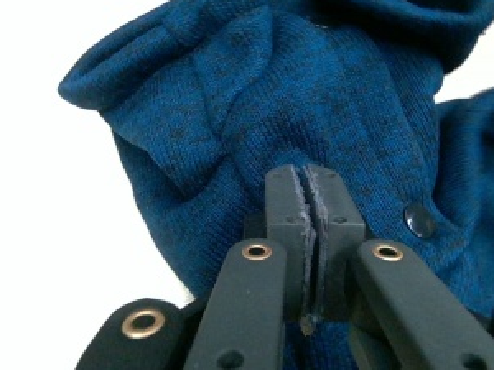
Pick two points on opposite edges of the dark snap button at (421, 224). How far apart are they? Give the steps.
Actual span ≈ 1.1 cm
Edge pixels: (407, 205), (430, 235)
Span in the image = √((430 - 407)² + (235 - 205)²) = 38 px
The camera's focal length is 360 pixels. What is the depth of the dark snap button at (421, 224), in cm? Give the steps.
Distance = focal length × actual span / span in the image = 360 × 1.1 / 38 = 10.4 cm
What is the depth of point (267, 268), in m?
0.07
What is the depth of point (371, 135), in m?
0.11
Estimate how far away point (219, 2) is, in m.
0.11
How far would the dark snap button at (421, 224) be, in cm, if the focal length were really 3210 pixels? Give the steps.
Distance = focal length × actual span / span in the image = 3210 × 1.1 / 38 = 92.9 cm
